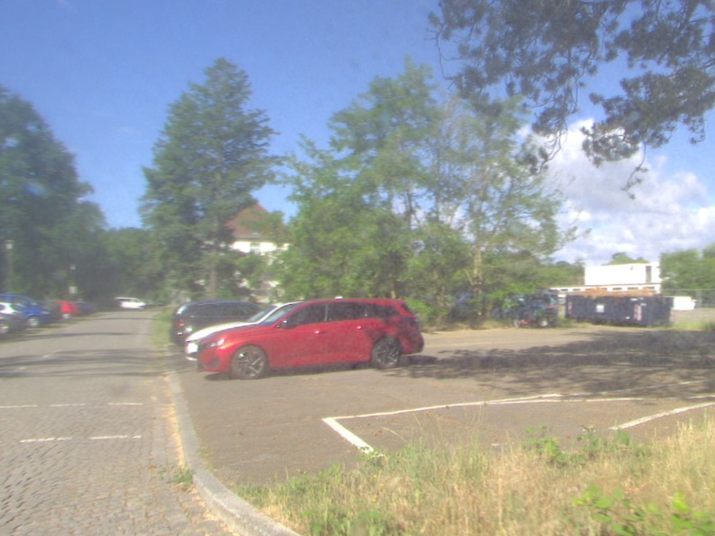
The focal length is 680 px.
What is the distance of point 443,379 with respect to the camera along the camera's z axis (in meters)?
12.0

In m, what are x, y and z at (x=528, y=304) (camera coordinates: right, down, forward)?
(8.03, 1.62, 31.20)

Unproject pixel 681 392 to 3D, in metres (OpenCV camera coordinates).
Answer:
(4.74, 1.75, 9.40)

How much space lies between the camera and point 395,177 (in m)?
24.2

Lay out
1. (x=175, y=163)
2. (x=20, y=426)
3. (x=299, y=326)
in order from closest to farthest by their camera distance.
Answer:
(x=20, y=426), (x=299, y=326), (x=175, y=163)

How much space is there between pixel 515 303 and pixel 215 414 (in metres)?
20.6

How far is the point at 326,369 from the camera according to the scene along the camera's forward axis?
46.8 feet

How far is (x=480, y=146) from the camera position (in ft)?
85.9

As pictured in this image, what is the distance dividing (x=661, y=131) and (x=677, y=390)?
14.5 feet

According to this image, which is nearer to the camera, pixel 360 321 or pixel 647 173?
pixel 647 173

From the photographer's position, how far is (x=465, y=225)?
32156 mm

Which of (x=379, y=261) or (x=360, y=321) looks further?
(x=379, y=261)

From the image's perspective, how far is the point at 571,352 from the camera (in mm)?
15834

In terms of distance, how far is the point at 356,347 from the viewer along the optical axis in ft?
45.8

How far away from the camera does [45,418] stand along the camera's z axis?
937 cm

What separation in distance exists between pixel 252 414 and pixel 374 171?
1661 cm

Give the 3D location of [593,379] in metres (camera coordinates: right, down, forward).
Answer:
(3.97, 1.81, 11.06)

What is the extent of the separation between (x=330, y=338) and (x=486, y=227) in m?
20.0

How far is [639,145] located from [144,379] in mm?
10734

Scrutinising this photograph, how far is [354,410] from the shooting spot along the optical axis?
358 inches

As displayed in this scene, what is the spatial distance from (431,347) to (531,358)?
4.34 metres

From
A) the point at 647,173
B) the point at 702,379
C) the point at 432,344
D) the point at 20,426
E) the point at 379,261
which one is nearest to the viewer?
the point at 20,426
